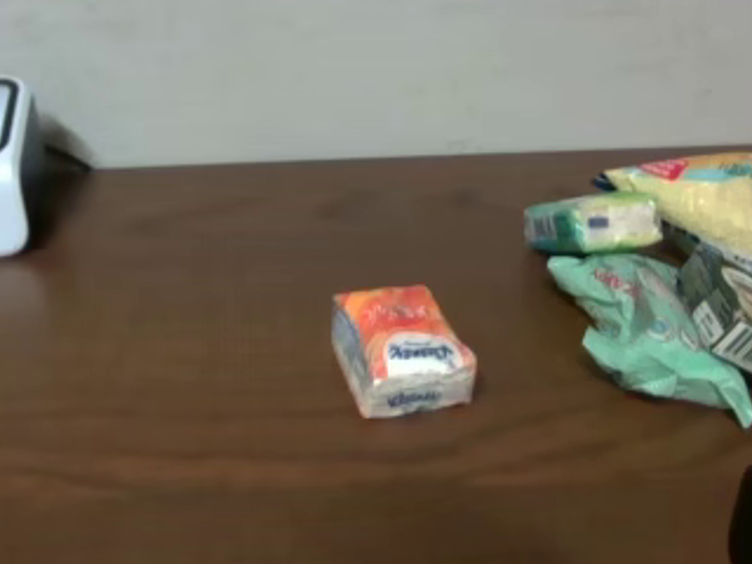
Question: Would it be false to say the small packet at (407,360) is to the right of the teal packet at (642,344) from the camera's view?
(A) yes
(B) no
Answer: A

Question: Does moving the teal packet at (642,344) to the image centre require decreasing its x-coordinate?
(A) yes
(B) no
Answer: A

